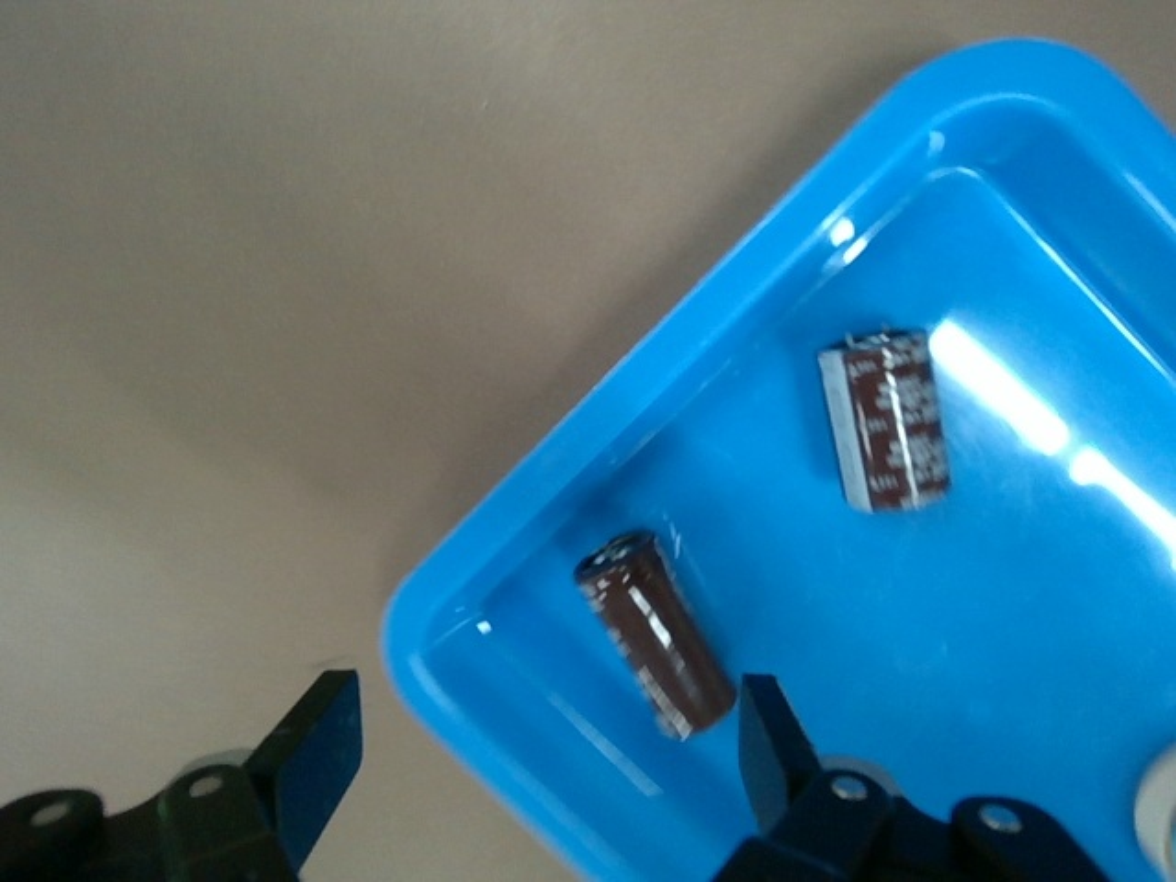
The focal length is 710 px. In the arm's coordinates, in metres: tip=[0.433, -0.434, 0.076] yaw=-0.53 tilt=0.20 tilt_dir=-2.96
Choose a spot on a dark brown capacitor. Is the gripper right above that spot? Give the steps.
Dark brown capacitor: at (627, 583)
Spot straight below the gripper: (588, 613)
Error right in the image ≈ 0.012 m
Error up in the image ≈ 0.011 m
Image right, in the arm's axes = (cos(yaw), sin(yaw)) = (cos(-0.53), sin(-0.53)) = (0.863, -0.506)
Image up, in the arm's axes = (-sin(yaw), cos(yaw)) = (0.506, 0.863)
Move = error right · image right + error up · image up = 0.012 · (0.863, -0.506) + 0.011 · (0.506, 0.863) = (0.016, 0.003) m
Goal = tip + move = (0.433, -0.434) + (0.016, 0.003) = (0.449, -0.431) m
Distance to move = √(0.016² + 0.003²) = 0.016 m
Lined up (within 0.02 m)? 0.016 < 0.02, so yes
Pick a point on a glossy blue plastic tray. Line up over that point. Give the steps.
Glossy blue plastic tray: at (978, 644)
Spot straight below the gripper: (588, 613)
Error right in the image ≈ 0.123 m
Error up in the image ≈ -0.016 m
Image right, in the arm's axes = (cos(yaw), sin(yaw)) = (cos(-0.53), sin(-0.53)) = (0.863, -0.506)
Image up, in the arm's axes = (-sin(yaw), cos(yaw)) = (0.506, 0.863)
Move = error right · image right + error up · image up = 0.123 · (0.863, -0.506) + (-0.016) · (0.506, 0.863) = (0.098, -0.076) m
Goal = tip + move = (0.433, -0.434) + (0.098, -0.076) = (0.531, -0.510) m
Distance to move = √(0.098² + (-0.076)²) = 0.124 m
Lined up to begin with (within 0.02 m)? 0.124 ≥ 0.02, so no
